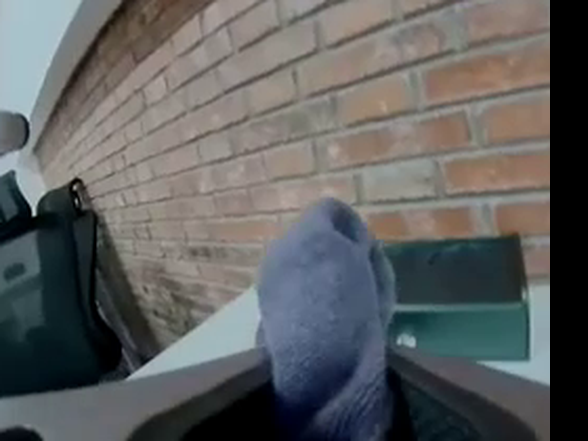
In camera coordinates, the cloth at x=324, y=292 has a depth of 8.9 centimetres.
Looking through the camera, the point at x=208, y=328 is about 54.3 centimetres away.
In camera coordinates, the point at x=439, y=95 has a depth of 33.1 centimetres.
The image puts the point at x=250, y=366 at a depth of 9.3 centimetres.
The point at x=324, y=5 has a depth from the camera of 38.5 centimetres.
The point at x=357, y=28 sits 36.7 centimetres from the camera.
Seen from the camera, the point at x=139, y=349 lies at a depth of 182.0 centimetres.
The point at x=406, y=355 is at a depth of 9.1 centimetres.
